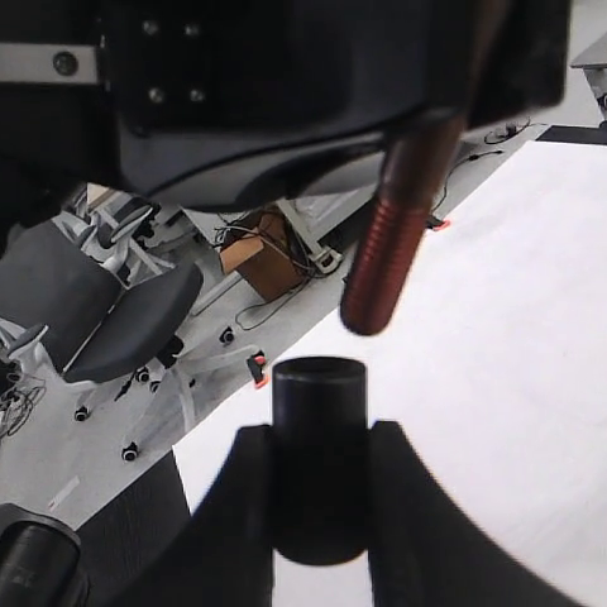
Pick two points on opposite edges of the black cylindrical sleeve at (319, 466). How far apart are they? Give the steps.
Real span ≈ 3.4 cm
Edges: (319, 357), (319, 565)
Span in pixels = 565 − 357 = 208 px
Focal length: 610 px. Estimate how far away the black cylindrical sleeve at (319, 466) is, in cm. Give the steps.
Distance from the camera = focal length × real span / span in pixels = 610 × 3.4 / 208 = 10.0 cm
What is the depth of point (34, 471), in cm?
274.2
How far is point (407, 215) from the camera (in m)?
0.10
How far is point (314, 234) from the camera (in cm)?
255.5
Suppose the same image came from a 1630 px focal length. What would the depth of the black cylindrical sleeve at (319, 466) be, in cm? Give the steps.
Distance from the camera = focal length × real span / span in pixels = 1630 × 3.4 / 208 = 26.6 cm
